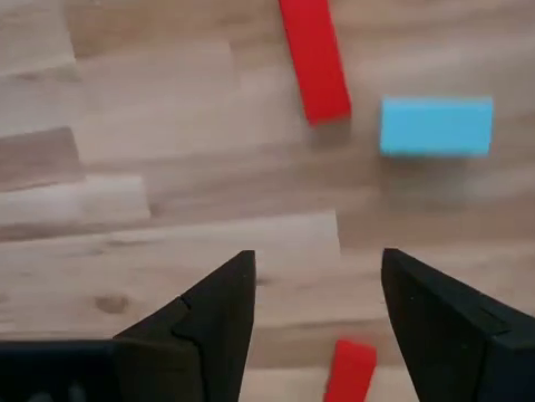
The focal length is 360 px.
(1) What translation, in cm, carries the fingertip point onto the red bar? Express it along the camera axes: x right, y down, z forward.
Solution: (0.7, -10.9, 11.4)
